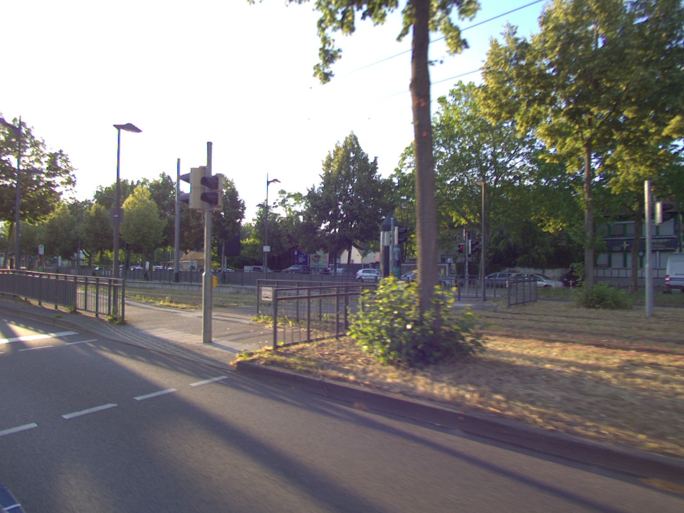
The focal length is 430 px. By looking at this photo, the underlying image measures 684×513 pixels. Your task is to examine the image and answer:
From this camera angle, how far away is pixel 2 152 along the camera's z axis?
55.8 ft

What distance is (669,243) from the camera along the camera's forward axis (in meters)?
40.7

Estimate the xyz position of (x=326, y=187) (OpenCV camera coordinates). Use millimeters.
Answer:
(-1238, -5391, 34461)

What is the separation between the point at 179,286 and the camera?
25127mm

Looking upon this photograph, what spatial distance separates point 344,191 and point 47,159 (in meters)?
19.8

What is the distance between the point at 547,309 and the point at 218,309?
10.2m

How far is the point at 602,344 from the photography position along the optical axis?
7.35 m

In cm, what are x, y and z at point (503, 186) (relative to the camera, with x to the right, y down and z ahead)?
(1120, -472, 3071)

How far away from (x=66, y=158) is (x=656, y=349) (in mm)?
21473

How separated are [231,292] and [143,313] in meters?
10.2

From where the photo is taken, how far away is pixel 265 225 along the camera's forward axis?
1639 inches

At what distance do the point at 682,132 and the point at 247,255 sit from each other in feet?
190

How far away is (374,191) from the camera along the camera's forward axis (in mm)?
34802

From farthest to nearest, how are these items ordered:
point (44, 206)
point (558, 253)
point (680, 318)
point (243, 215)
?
point (558, 253)
point (243, 215)
point (44, 206)
point (680, 318)

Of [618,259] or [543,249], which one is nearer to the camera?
[543,249]

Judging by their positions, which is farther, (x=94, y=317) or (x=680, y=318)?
(x=680, y=318)

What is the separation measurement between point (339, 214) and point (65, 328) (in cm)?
2557

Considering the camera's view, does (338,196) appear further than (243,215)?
Yes

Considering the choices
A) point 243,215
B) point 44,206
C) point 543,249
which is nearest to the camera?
point 44,206

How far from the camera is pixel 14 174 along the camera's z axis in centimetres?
1759

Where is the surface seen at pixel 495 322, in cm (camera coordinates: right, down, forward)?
(175, 73, 505)

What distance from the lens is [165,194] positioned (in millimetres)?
53995

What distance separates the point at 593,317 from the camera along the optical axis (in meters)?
11.7
